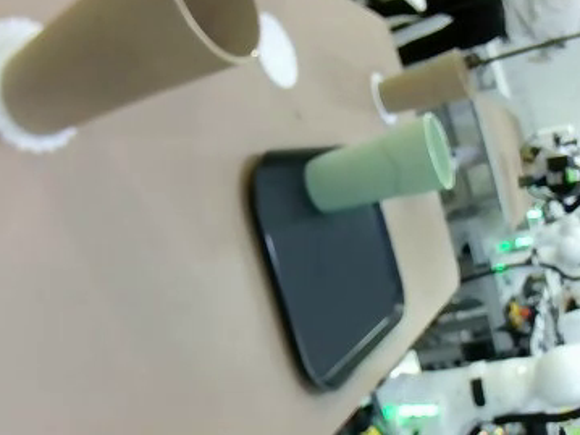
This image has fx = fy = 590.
Suppose the mint cup at (403,164) and the brown cup at (170,20) switched positions. On which side of the mint cup at (403,164) would the brown cup at (170,20) then be, left or right?
=> right
Which way, left or right in the image, would the mint cup at (403,164) be shoved if the brown cup at (170,20) were pushed straight into it?
=> right
If two balls were rolled at equal speed straight from the camera, one to the mint cup at (403,164) and one to the brown cup at (170,20), which object would be hit first, the brown cup at (170,20) or the mint cup at (403,164)?
=> the brown cup
With two side-by-side cameras at this spot, which would have the smaller pixel offset between views: the brown cup at (170,20) or the mint cup at (403,164)?
=> the mint cup
